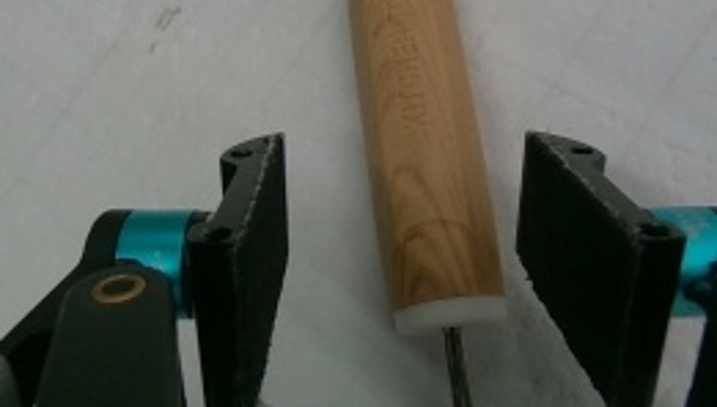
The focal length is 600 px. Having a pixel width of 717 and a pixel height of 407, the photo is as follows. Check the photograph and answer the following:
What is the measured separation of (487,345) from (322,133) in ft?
0.20

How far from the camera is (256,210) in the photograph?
8.0 cm

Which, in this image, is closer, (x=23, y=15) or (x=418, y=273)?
(x=418, y=273)

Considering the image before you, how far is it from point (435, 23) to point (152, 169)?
83mm

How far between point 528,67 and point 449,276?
5.1 cm

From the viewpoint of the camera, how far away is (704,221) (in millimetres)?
79

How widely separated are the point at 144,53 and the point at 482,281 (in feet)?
0.39

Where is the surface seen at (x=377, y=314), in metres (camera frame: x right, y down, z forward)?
(0.004, 0.023, 0.128)

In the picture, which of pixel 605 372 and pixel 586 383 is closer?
pixel 605 372

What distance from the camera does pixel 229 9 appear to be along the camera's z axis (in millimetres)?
161

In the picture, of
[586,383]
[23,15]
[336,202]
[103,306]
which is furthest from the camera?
[23,15]

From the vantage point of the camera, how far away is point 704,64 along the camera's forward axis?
11.8 centimetres

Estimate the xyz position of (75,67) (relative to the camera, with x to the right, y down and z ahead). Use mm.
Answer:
(-86, -41, 176)

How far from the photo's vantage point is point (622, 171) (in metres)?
0.12

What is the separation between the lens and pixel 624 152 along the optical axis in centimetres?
12.0

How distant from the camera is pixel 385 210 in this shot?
0.396 ft

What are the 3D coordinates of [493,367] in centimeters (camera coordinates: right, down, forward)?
(2.6, 3.1, 11.9)

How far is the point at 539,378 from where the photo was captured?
4.55 inches

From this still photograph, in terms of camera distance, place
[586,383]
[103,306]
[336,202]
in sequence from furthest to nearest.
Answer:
[336,202] → [586,383] → [103,306]

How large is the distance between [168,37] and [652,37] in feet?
0.41

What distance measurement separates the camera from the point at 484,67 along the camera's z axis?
0.13m

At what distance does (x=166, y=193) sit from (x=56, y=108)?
0.172ft
